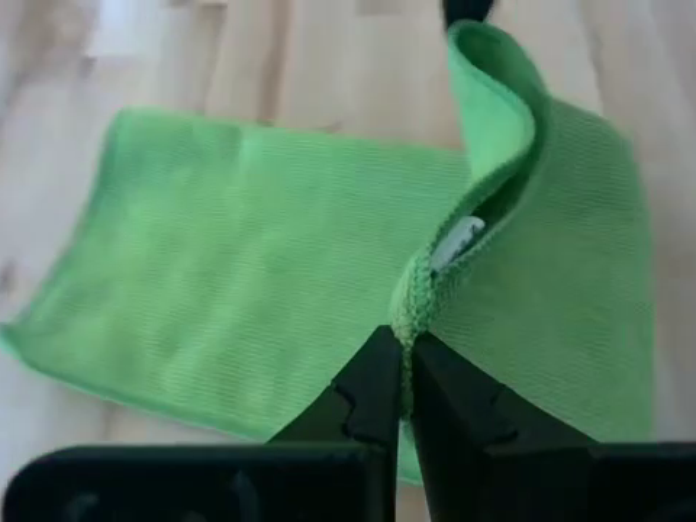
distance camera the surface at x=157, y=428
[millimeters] 194
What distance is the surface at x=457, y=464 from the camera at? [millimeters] 66
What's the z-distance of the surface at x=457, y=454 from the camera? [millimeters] 66
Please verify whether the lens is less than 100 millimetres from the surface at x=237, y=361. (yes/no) No.
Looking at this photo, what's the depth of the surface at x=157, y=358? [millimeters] 207
